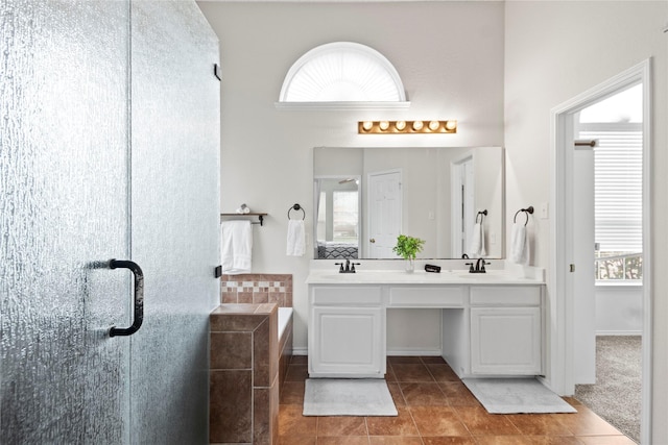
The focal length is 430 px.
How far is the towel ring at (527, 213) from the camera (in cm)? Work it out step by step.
Edges: (513, 223), (533, 207)
Physical span: about 19.7 cm
Span in the image = sqrt((533 - 513)^2 + (223 - 207)^2) = 26 px
Depth = focal length * physical span / span in the image = 430 * 19.7 / 26 = 325.8 cm
